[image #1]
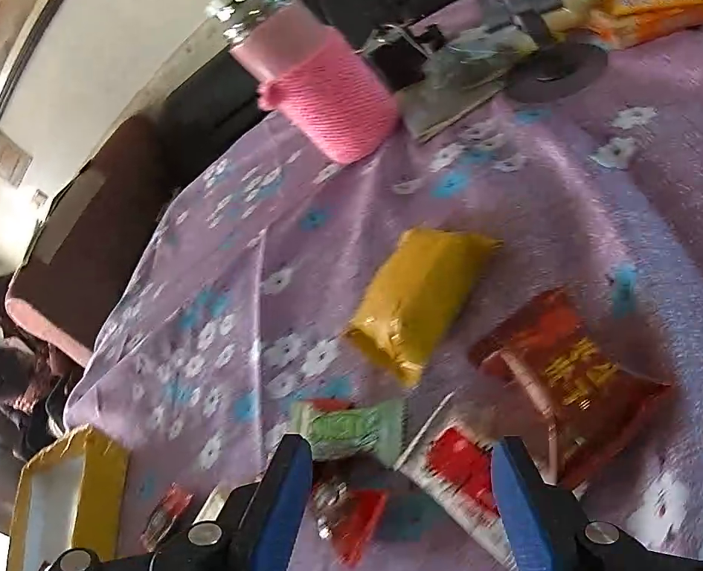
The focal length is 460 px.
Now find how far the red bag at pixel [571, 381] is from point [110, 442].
375 mm

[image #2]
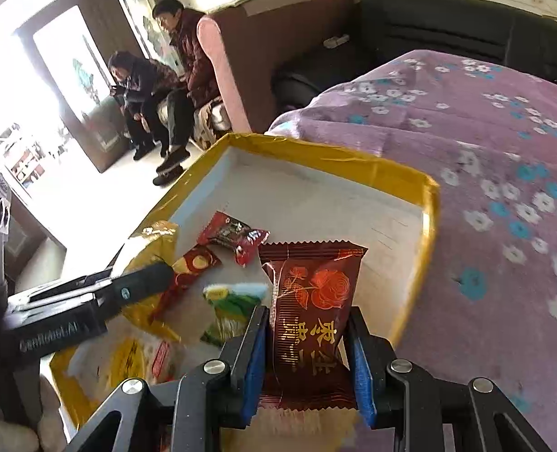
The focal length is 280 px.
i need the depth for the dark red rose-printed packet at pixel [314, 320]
105 mm

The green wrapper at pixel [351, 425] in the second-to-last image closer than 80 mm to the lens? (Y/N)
N

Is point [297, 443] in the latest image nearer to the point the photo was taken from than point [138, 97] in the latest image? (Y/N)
Y

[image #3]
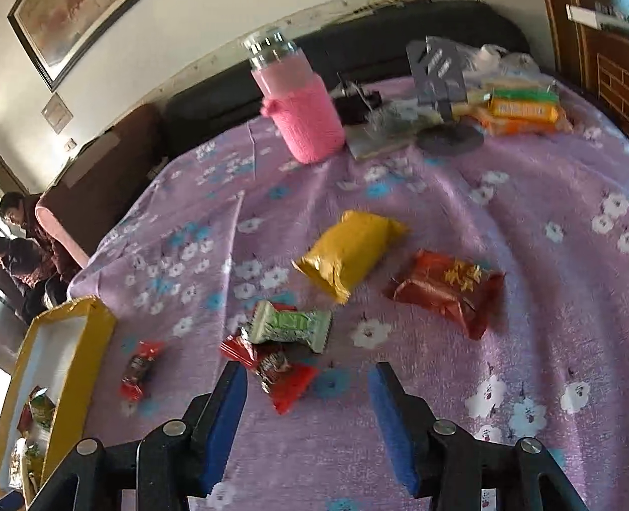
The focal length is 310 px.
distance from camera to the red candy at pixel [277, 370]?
190 mm

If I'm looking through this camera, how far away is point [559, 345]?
137 mm

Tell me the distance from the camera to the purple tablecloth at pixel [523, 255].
189 mm

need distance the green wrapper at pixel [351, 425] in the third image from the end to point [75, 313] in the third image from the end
1442 mm

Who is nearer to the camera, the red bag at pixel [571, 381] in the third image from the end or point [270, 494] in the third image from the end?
point [270, 494] in the third image from the end

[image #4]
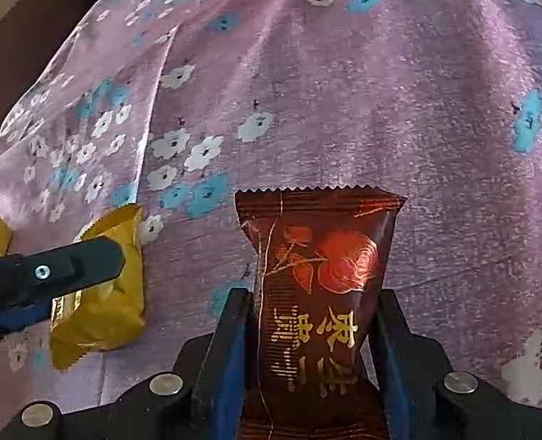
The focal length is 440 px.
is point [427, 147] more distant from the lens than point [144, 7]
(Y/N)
N

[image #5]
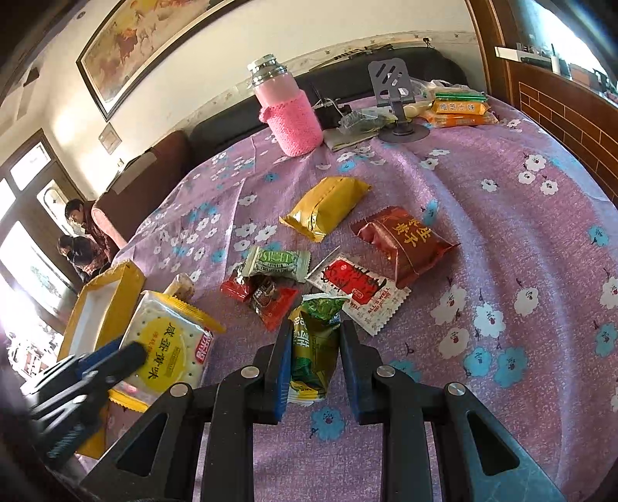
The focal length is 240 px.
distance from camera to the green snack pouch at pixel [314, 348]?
106 mm

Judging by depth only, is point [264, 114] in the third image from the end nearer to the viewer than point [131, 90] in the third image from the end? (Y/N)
Y

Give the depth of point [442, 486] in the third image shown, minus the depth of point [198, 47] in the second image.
-1280 mm

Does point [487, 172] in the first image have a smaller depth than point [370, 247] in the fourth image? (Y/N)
N

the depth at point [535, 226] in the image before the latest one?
122 mm

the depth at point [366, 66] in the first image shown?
346 mm

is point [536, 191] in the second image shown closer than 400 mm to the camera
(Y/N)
Y

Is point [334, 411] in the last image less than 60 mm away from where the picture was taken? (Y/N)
N

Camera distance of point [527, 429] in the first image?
161 mm

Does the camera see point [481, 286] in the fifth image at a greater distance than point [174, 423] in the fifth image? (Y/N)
Y

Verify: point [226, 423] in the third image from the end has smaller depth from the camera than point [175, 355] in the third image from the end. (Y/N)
Y

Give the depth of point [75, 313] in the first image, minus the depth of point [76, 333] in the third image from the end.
968 mm

